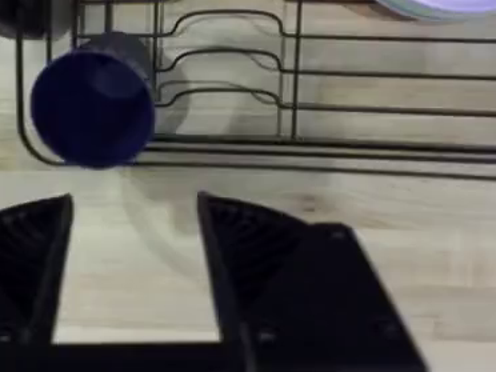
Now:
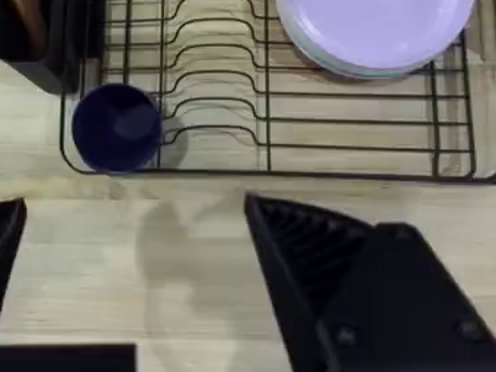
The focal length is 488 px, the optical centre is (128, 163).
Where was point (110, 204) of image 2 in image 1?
[93, 177]
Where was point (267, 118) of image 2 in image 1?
[295, 70]
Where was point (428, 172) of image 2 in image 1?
out of view
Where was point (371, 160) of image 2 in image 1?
[424, 126]
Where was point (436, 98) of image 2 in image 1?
out of view
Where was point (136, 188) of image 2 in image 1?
hidden
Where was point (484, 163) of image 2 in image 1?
out of view
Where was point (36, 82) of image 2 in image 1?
out of view
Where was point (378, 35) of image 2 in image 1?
out of view
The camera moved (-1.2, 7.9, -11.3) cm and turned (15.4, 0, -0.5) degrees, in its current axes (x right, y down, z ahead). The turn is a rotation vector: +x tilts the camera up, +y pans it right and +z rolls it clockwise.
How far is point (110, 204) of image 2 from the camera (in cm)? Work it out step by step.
Match in image 1: (93, 177)
Lens distortion: small
Without the rotation = (93, 177) rotated by (-15.4, 0, 0.5) degrees = (91, 312)
Shift in y = 312 - 204 = 108 px
Pixels from centre = 312 - 163 = 149 px
Depth = (focal length · move down - pixels from centre · move ahead) / shift = (488 · 7.9 - 149 · (-11.3)) / 108 = (3855.2 - (-1683.7)) / 108 = 5538.9 / 108 = 51.3 cm
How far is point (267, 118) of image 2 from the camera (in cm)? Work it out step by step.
Match in image 1: (295, 70)
Lens distortion: small
Without the rotation = (295, 70) rotated by (-15.4, 0, 0.5) degrees = (293, 204)
Shift in y = 204 - 118 = 86 px
Pixels from centre = 204 - 163 = 41 px
Depth = (focal length · move down - pixels from centre · move ahead) / shift = (488 · 7.9 - 41 · (-11.3)) / 86 = (3855.2 - (-463.3)) / 86 = 4318.5 / 86 = 50.2 cm
